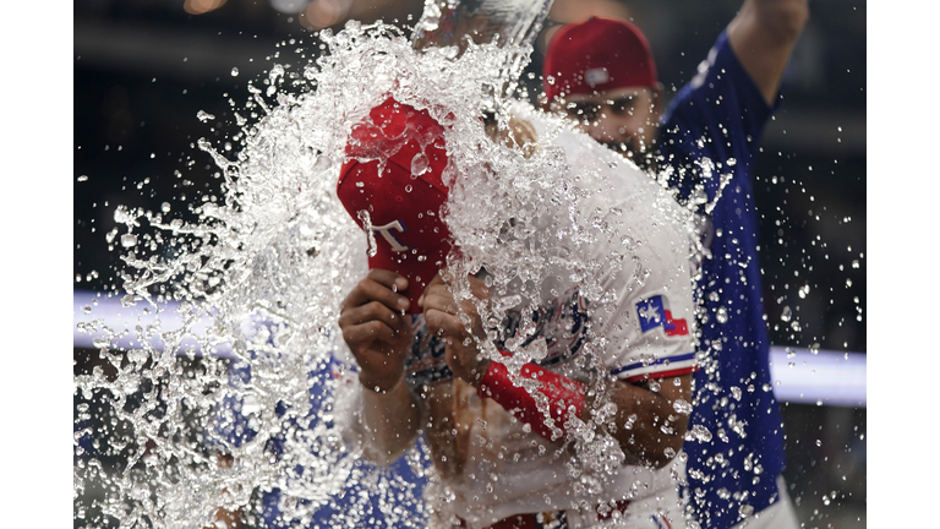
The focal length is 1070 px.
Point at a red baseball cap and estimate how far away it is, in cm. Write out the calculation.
Location: (398, 191)
Edges: (386, 101), (417, 311)
Span in the image = sqrt((417 - 386)^2 + (311 - 101)^2) = 212 px
True span ≈ 25.0 cm
Distance = focal length * true span / span in the image = 1070 * 25.0 / 212 = 126.2 cm
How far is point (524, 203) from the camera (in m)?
1.331
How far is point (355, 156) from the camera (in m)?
1.254
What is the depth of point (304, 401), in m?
1.641
